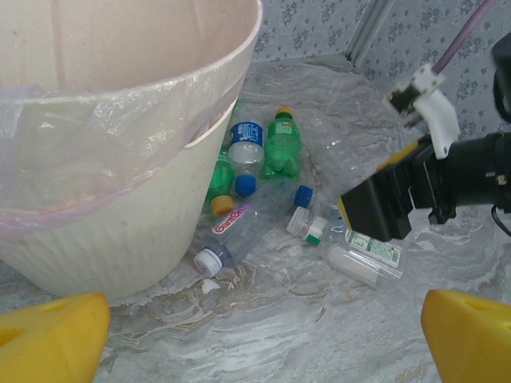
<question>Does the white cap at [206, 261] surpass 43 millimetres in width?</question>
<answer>Nope</answer>
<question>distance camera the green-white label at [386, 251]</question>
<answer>It's 41.1 centimetres away.</answer>
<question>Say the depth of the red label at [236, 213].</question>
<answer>The depth is 40.6 centimetres.</answer>
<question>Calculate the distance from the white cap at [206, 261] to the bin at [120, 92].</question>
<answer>26.7 centimetres</answer>
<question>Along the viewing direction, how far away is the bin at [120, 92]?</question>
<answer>Maybe 12.9 centimetres.</answer>
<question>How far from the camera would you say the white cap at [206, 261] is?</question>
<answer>36.6 centimetres.</answer>
